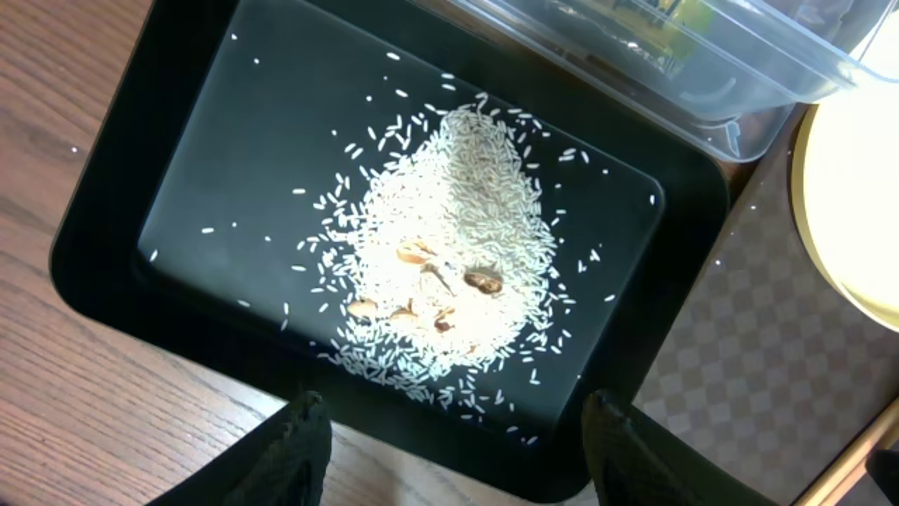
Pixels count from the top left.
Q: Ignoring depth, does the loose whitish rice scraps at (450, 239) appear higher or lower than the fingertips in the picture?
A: higher
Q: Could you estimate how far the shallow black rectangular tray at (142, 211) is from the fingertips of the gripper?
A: roughly 8.6in
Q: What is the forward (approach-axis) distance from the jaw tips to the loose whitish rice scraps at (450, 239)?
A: roughly 6.0in
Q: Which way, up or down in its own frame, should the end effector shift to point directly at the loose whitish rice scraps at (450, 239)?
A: down
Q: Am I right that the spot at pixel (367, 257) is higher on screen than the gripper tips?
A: yes
